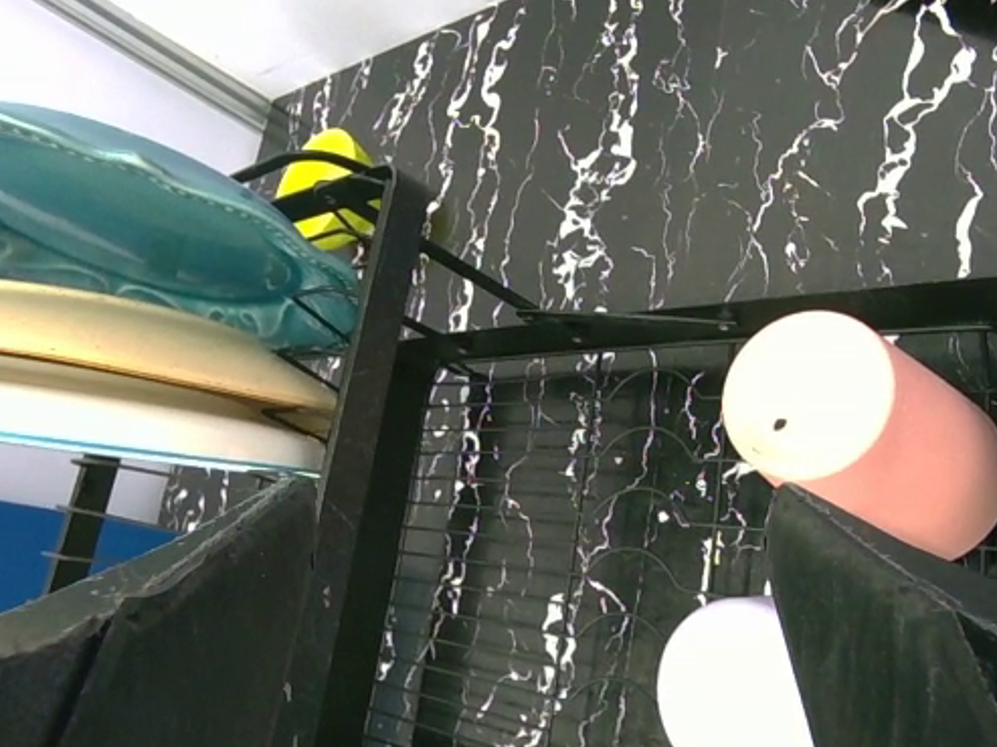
- Suppose the pink cup gets bumped leftward in the photo. Does that move it toward the centre?
- yes
- If this photo were printed as a transparency, would the pink cup appear on the right or left when viewed face-down?
- left
